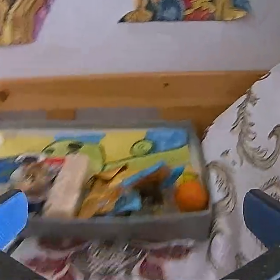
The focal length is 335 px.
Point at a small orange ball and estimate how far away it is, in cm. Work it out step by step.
Pixel: (191, 197)
Edges: (174, 194), (208, 194)
Size in the image = 208 - 174 = 34 px
Real size ≈ 3.5 cm
Distance from the camera = focal length × real size / size in the image = 335 × 3.5 / 34 = 34.5 cm
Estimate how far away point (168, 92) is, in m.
0.546
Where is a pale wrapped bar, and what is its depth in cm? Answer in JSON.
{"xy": [67, 191], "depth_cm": 37.0}
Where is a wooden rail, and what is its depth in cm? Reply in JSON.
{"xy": [114, 89], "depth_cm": 55.1}
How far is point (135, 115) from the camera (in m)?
0.558
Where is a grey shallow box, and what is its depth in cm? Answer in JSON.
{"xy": [118, 225], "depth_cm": 31.7}
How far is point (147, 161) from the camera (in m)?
0.492
